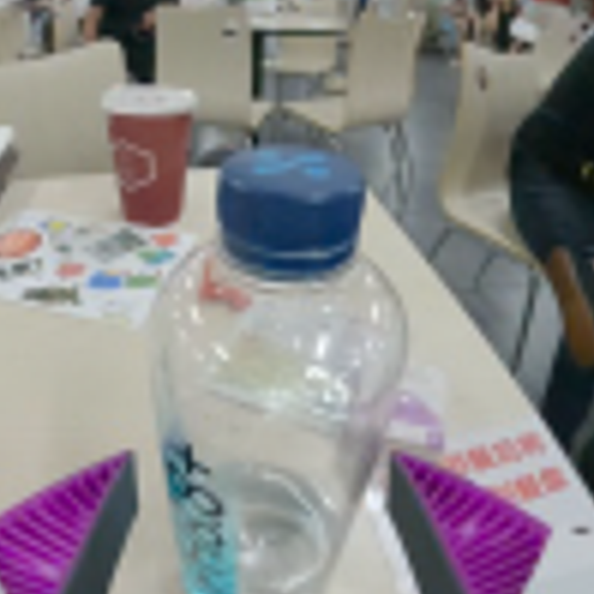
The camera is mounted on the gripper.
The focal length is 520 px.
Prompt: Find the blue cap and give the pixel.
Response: (297, 213)

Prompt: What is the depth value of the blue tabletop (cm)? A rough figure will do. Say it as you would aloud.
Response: not visible

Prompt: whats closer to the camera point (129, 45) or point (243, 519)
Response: point (243, 519)

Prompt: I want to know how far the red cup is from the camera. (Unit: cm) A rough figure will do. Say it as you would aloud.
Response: forty-six centimetres

